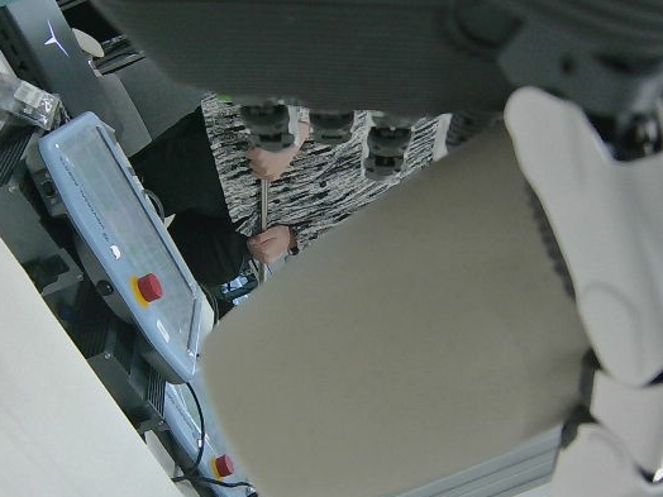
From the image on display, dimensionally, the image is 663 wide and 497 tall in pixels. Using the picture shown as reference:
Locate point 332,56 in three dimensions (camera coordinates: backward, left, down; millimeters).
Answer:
(-82, 0, -27)

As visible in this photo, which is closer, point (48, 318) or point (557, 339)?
point (557, 339)

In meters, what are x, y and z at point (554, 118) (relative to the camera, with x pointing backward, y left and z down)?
(-0.074, -0.028, -0.016)

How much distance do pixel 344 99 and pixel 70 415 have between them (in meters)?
0.419

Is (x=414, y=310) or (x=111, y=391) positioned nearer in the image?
(x=414, y=310)

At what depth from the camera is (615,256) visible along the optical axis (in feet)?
0.247

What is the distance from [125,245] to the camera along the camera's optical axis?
0.632 metres

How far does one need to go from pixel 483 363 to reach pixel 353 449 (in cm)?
3.1

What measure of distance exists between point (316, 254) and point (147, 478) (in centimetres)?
46.0

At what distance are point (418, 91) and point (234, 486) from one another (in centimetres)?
81.6

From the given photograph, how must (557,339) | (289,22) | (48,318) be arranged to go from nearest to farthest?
(289,22)
(557,339)
(48,318)

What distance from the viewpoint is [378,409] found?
11.1 cm

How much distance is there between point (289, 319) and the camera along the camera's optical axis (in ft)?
0.381

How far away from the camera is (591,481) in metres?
0.101

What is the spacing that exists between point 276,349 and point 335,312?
15 millimetres

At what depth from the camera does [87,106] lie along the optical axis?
0.922 metres

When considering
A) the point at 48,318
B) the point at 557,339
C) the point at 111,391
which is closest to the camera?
the point at 557,339

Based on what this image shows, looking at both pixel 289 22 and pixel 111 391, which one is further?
pixel 111 391

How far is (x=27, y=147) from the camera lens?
58.5cm

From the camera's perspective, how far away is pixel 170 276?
74.4 centimetres

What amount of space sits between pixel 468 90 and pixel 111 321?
23.15 inches

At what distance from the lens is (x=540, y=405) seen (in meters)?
0.106

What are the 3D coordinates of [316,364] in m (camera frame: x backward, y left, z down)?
(-0.113, 0.003, 0.023)
